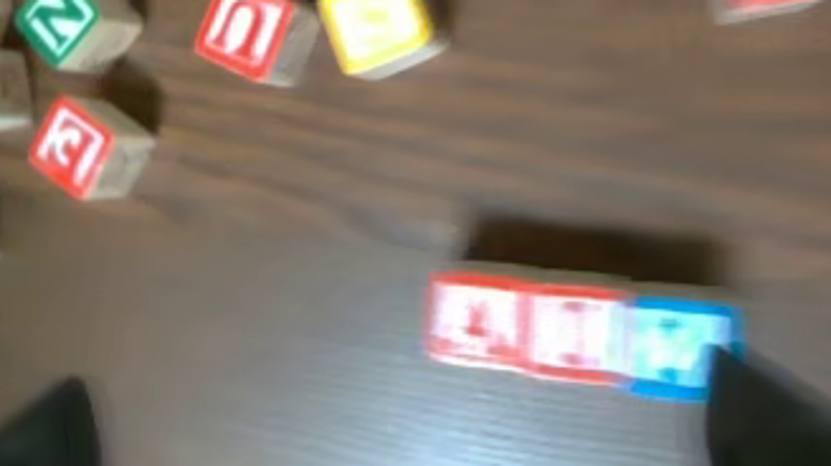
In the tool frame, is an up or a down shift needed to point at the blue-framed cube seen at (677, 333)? down
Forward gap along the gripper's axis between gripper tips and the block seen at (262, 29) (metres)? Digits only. 0.208
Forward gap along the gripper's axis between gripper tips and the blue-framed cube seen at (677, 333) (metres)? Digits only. 0.130
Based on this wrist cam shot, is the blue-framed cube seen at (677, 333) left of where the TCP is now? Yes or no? no
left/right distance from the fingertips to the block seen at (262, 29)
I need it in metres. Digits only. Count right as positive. -0.043
